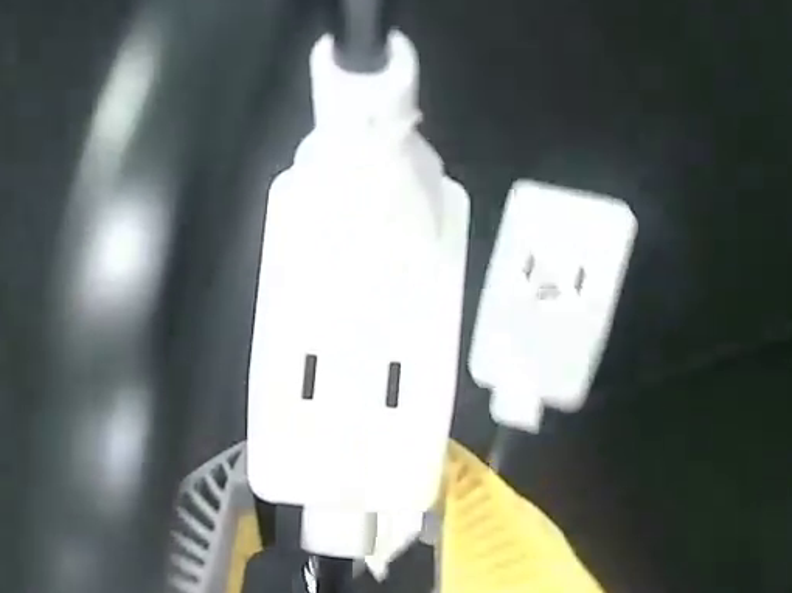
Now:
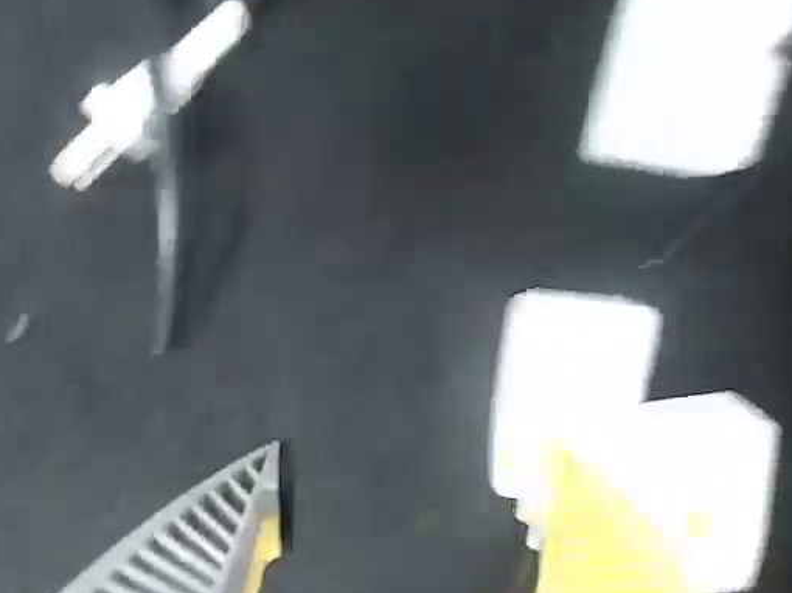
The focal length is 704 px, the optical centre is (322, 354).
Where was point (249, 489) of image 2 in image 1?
on the gripper
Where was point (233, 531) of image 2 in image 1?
on the gripper
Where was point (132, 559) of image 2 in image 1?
on the gripper
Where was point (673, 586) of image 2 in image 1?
on the gripper
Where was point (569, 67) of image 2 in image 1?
out of view
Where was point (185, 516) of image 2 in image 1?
on the gripper
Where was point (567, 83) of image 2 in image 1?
out of view
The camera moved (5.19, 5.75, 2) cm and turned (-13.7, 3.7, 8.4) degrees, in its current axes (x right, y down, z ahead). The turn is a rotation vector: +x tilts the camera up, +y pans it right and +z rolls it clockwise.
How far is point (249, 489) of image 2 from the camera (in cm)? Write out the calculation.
Same point in image 1: it moves with the camera, so can't triangulate
Depth by eye ≈ 11.7 cm
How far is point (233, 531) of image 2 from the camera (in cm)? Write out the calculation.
Same point in image 1: it moves with the camera, so can't triangulate
Depth by eye ≈ 10.6 cm
